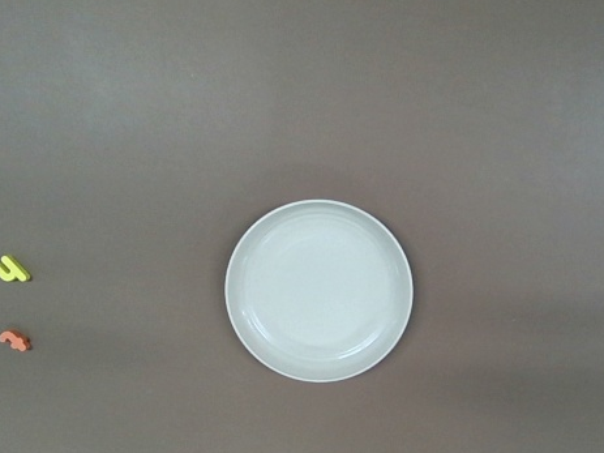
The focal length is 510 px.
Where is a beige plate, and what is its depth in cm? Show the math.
Position in the image: (318, 291)
Edge pixels: (225, 291), (414, 291)
Size in pixels = 414 - 225 = 189 px
True size ≈ 20.2 cm
Depth = focal length × true size / size in pixels = 510 × 20.2 / 189 = 54.5 cm
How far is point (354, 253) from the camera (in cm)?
54.5
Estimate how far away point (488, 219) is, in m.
0.539
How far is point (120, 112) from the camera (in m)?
0.518
